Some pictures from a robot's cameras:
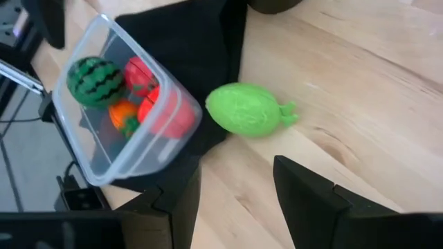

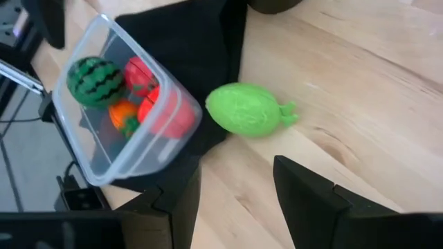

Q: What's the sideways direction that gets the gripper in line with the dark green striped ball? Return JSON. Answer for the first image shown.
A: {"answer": "left"}
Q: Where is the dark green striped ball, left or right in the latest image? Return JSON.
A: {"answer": "left"}
